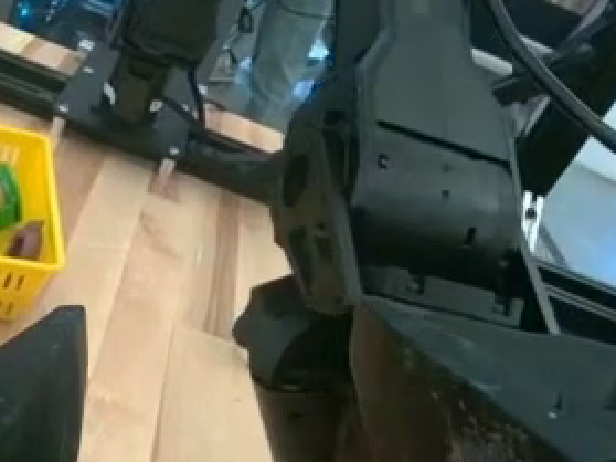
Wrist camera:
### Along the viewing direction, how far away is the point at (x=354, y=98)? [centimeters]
Around 23.4 centimeters

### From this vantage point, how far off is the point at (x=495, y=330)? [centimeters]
Around 18.5 centimeters

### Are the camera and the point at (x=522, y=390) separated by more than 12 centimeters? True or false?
False

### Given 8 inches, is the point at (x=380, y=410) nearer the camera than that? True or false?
True

